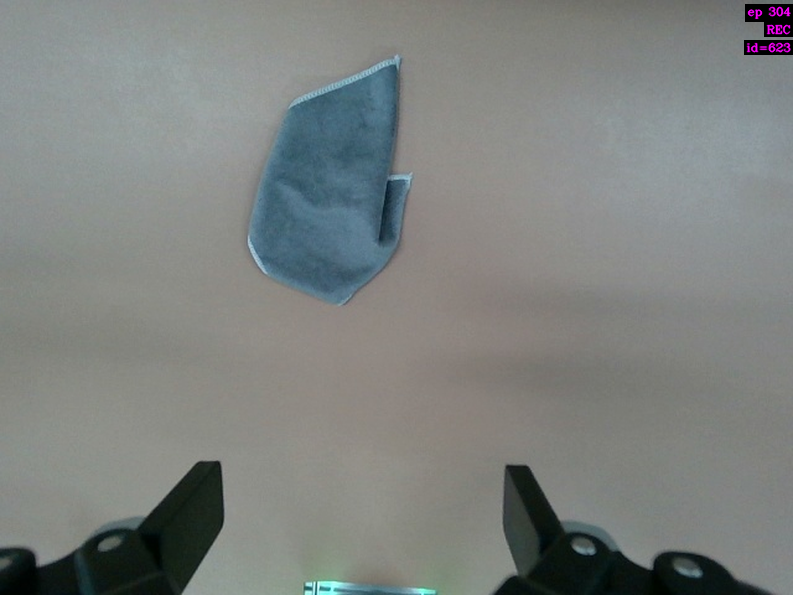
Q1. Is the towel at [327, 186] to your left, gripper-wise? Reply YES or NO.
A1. YES

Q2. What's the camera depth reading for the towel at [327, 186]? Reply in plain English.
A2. Estimated at 552 millimeters.

